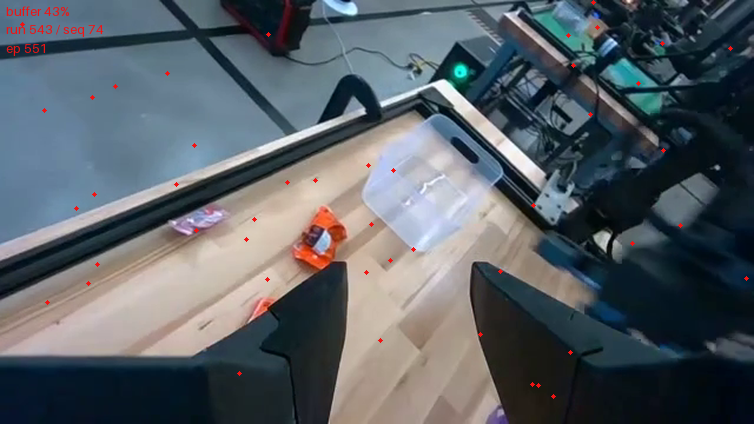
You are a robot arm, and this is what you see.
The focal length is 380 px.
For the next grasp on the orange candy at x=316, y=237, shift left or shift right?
left
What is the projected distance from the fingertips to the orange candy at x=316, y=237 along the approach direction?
around 290 millimeters
